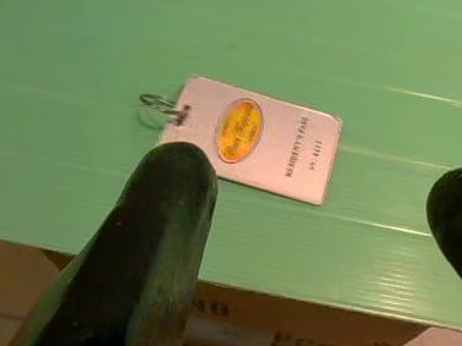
> Quick question, how long is the tag? (Unit: centimetres)
7.0 centimetres
> So how far away from us is the tag in this picture? (Unit: centimetres)
21.6 centimetres
